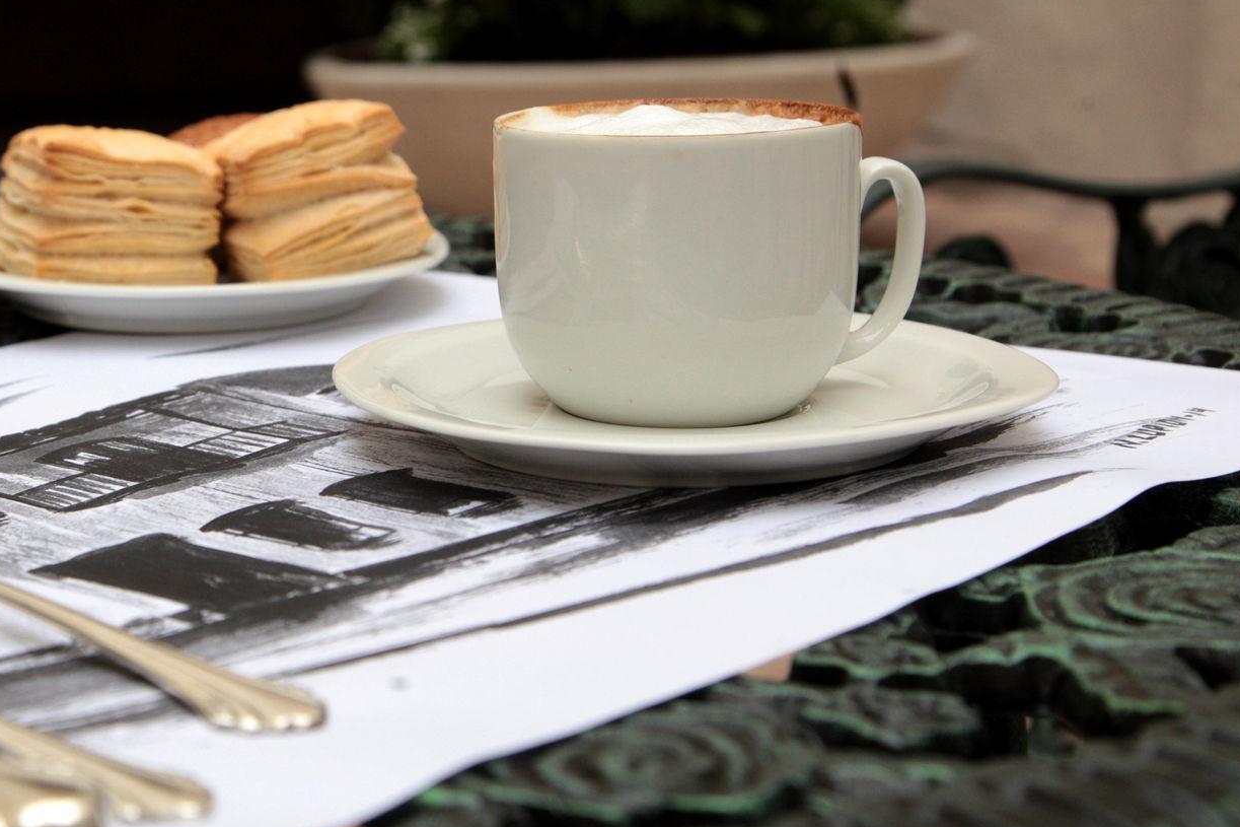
Between the cream ceramic planter seen at (509, 88) and the white plate seen at (736, 456), which object is physically bigger?
(A) the cream ceramic planter
(B) the white plate
A
Would you say the cream ceramic planter seen at (509, 88) or the white coffee cup seen at (691, 259) is farther from the camera?
(A) the cream ceramic planter
(B) the white coffee cup
A
The white plate seen at (736, 456) is how far from the camera?
(A) 54.3 centimeters
(B) 32.7 centimeters
(C) 149.8 centimeters
(D) 90.1 centimeters
A
What width must the gripper clear to close on the white coffee cup seen at (691, 259)?
(A) 8.7 centimeters
(B) 14.0 centimeters
(C) 36.0 centimeters
(D) 22.4 centimeters
A
Checking: how far is the stacked puff pastry seen at (105, 208) from my camera right now?
(A) 73.5 centimeters
(B) 155.3 centimeters
A
